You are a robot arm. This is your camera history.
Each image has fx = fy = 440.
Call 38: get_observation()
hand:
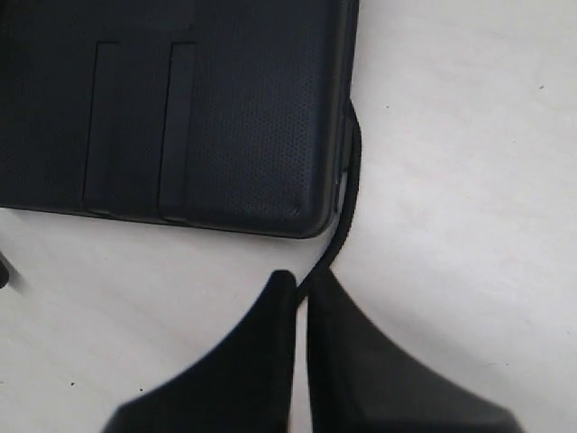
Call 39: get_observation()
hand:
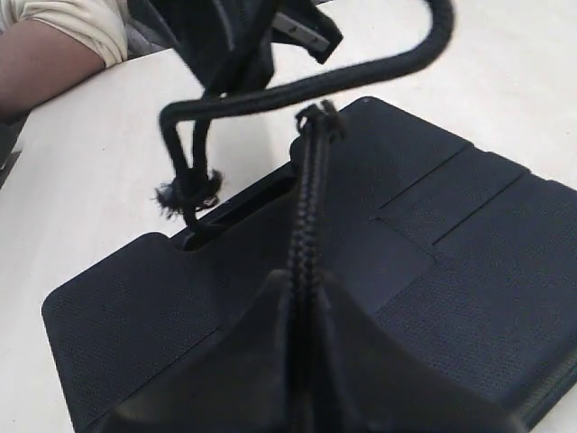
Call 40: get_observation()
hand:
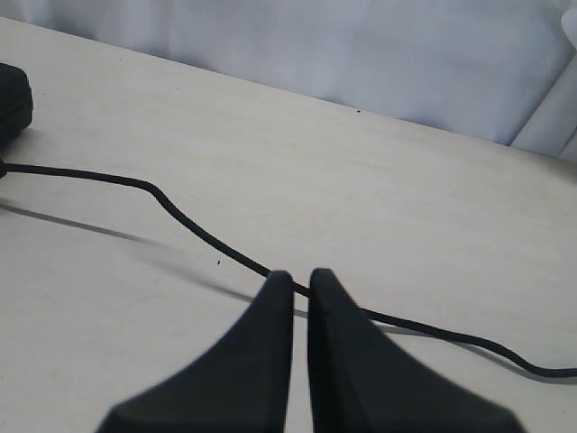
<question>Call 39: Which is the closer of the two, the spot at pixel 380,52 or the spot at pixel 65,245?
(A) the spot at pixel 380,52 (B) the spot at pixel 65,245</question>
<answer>B</answer>
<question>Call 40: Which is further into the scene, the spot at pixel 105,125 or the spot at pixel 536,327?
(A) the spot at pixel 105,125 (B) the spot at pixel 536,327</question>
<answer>A</answer>
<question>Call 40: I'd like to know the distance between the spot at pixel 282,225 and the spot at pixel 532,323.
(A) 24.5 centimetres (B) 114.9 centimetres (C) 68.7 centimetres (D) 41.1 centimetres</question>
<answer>A</answer>
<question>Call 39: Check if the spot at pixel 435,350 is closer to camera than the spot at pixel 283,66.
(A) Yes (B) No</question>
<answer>A</answer>
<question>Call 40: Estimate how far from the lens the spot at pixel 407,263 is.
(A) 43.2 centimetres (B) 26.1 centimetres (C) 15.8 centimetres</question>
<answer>A</answer>
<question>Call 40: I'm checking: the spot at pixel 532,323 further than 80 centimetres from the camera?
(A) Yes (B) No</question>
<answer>B</answer>
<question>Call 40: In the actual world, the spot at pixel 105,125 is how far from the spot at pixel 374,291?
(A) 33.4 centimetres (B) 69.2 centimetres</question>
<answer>A</answer>
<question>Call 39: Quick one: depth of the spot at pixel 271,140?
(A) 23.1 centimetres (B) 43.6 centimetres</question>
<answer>B</answer>
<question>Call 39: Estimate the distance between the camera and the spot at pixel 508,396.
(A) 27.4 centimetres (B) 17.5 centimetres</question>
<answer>B</answer>
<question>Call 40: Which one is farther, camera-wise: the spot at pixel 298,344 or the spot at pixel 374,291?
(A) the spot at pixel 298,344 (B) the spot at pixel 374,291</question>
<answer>B</answer>
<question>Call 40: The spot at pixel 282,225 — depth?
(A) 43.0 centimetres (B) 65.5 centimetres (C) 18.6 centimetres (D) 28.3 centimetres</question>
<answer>A</answer>
